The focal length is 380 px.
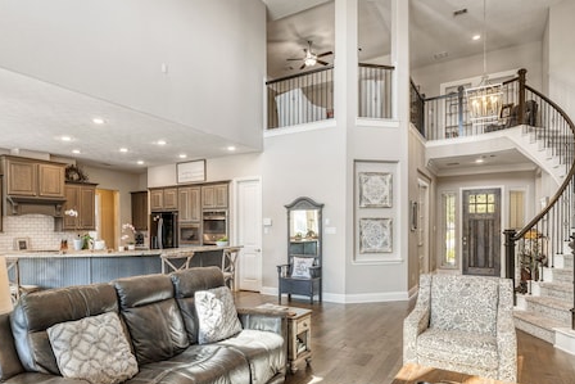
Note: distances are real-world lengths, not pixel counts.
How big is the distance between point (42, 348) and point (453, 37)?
9909mm

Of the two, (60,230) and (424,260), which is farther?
(424,260)

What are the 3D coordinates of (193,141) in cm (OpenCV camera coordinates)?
(-167, -86, 663)

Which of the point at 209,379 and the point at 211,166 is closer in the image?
the point at 209,379

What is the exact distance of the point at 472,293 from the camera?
11.1 feet

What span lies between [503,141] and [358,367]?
5.99m

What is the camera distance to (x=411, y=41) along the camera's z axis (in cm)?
938

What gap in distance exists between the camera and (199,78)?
235 inches

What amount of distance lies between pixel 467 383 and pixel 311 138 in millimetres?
5267

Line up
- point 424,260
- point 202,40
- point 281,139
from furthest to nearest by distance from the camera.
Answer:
point 424,260 > point 281,139 > point 202,40

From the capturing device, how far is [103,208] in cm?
1019

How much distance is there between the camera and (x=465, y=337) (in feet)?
10.3

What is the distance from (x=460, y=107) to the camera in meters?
8.50

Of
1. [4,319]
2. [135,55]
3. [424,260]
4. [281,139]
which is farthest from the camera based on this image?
[424,260]

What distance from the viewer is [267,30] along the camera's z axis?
29.2 ft

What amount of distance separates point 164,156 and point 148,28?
10.8 feet

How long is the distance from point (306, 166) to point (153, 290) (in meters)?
4.65

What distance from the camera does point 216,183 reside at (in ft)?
26.8

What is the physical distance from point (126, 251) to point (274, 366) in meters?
3.91

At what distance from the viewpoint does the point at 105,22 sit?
448cm

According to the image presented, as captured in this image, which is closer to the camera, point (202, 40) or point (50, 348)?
point (50, 348)

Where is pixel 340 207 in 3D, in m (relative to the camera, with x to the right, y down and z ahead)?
(0.89, 0.28, 6.63)

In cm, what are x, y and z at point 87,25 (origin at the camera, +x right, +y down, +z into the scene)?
(-224, -186, 424)
